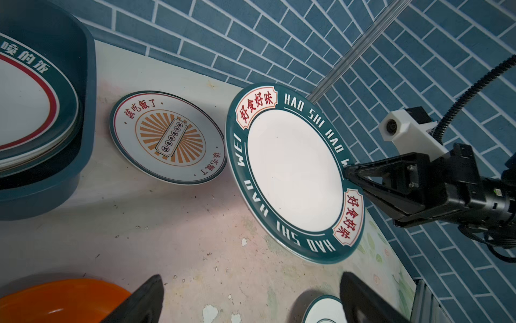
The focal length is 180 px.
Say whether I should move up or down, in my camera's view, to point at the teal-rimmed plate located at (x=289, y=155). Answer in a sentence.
That's a move up.
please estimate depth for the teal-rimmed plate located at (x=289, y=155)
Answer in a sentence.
I'd say 18.8 cm.
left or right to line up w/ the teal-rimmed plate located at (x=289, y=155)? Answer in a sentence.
That's right.
